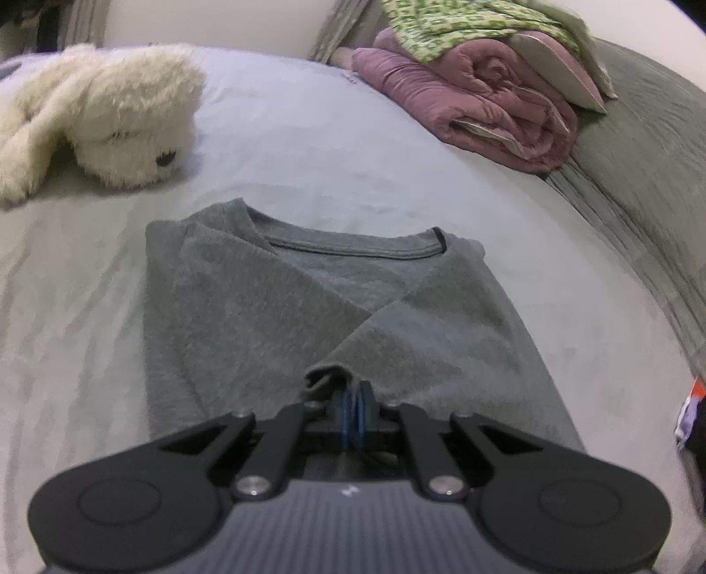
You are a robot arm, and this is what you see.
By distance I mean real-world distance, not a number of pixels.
Find the distance between pixel (x=227, y=460) and pixel (x=369, y=159). Answer in a sentence.
Pixel (x=369, y=159) lies at a distance from pixel (x=227, y=460) of about 409 millimeters.

So how far away from us is pixel (x=227, y=460) in this picture? Answer in a sentence.
From the lens, pixel (x=227, y=460) is about 74 millimeters away.

Along the viewing direction, how far away is pixel (x=88, y=318)? Answer in a sentence.
Seen from the camera, pixel (x=88, y=318) lies at a depth of 141 millimeters.

Tell me whether pixel (x=369, y=159) is closer to the camera than pixel (x=291, y=251). Return a boolean.
false

Find the distance between pixel (x=88, y=318) and pixel (x=457, y=334). Answer in a sentence.
Between pixel (x=88, y=318) and pixel (x=457, y=334), the distance is 229 millimeters.

Hey, which is nearer the camera, pixel (x=457, y=334) or pixel (x=103, y=388)? Answer in a sentence.
For pixel (x=457, y=334) versus pixel (x=103, y=388), closer to the camera is pixel (x=103, y=388).

